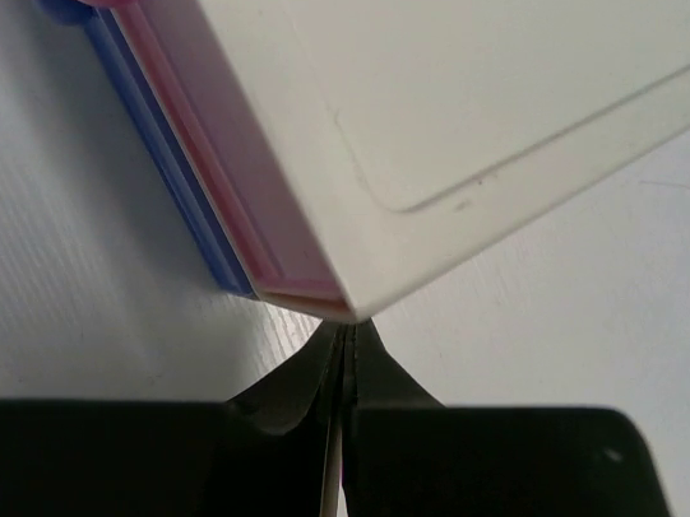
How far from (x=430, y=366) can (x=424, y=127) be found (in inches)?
7.64

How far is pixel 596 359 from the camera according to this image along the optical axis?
28.1 centimetres

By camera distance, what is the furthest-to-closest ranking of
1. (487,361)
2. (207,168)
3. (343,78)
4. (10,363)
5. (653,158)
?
(653,158), (487,361), (10,363), (207,168), (343,78)

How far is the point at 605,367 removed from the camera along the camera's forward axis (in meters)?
0.283

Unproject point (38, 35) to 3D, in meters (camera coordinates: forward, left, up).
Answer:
(0.197, 0.118, 0.086)

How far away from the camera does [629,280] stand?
0.292 metres

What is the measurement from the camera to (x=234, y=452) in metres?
0.038

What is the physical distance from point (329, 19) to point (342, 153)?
17mm

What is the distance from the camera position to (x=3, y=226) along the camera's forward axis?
19.0cm

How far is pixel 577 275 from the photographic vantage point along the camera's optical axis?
10.97 inches

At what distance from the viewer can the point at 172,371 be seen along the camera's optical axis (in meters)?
0.207

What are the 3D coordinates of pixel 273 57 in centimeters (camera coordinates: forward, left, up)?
(6.1, 0.9, 2.4)

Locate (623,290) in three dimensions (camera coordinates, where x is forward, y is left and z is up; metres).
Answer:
(0.290, -0.167, -0.020)

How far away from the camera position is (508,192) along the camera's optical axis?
7.0 centimetres

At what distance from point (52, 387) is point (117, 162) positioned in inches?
3.56

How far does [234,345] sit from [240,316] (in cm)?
1.3

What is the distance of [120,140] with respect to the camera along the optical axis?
0.205 metres

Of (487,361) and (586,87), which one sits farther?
(487,361)

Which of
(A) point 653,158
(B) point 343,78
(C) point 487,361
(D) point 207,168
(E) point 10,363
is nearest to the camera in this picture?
(B) point 343,78

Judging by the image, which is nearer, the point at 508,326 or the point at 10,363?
the point at 10,363

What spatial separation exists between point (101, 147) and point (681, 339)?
0.342 m

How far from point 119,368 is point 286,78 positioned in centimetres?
17.4

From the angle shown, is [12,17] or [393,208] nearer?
[393,208]
